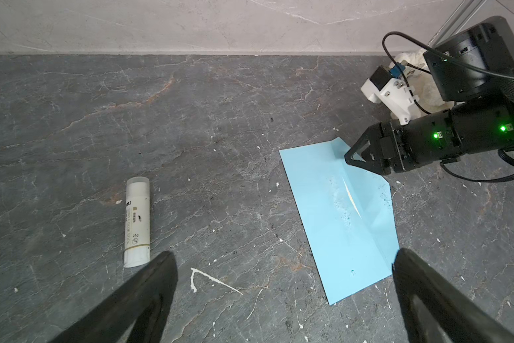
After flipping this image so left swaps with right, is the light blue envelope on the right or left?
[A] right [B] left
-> [B]
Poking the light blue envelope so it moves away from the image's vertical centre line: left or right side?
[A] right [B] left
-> [B]
